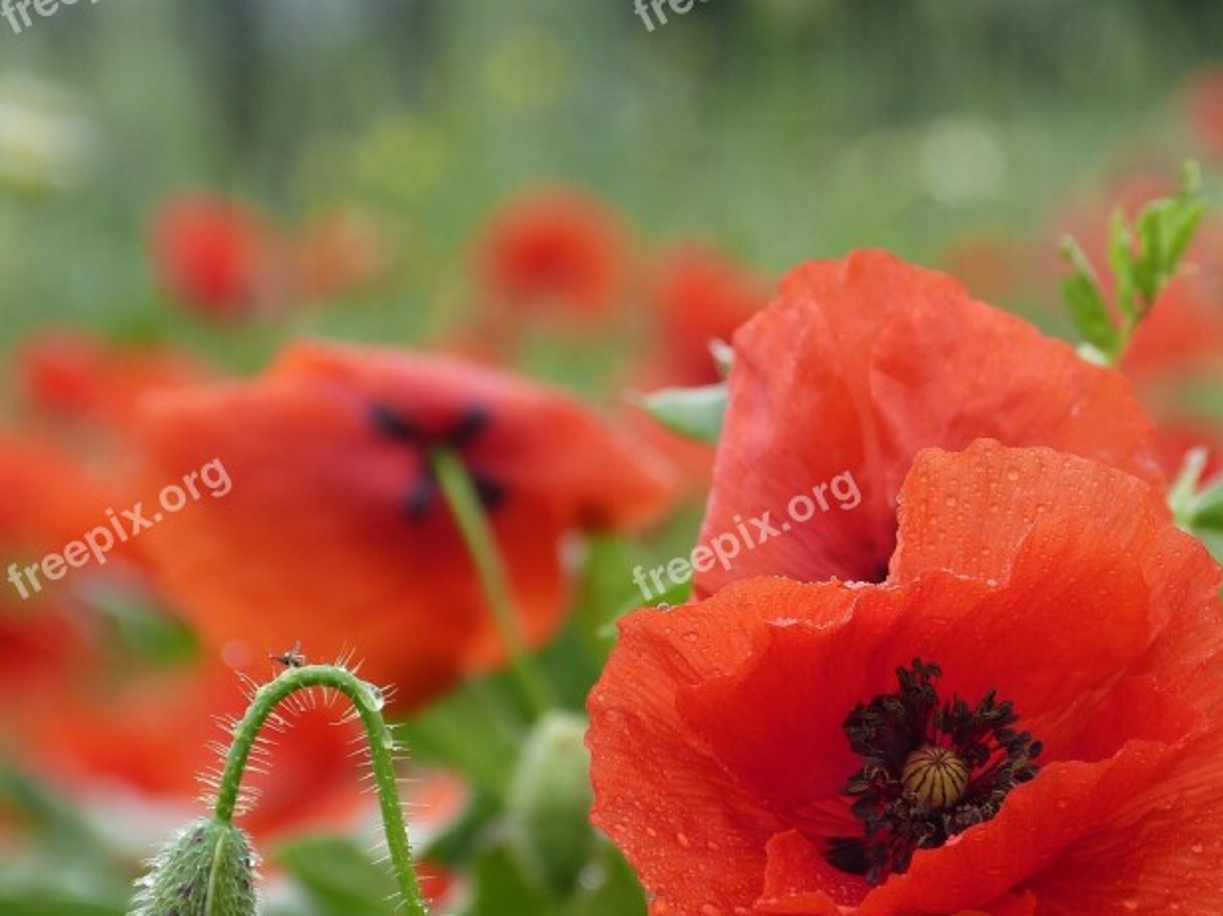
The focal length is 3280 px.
[INFO] width of the black flower center at [927, 771] in scene: 2.4 centimetres
[INFO] real distance the red poppy flower at [953, 745] to the dark seed capsule at [198, 915]: 7.8 centimetres
[INFO] the red poppy flower at [953, 745] depth (from camera): 33.7 centimetres
[INFO] the black flower center at [927, 771] distance to camera: 33.4 centimetres
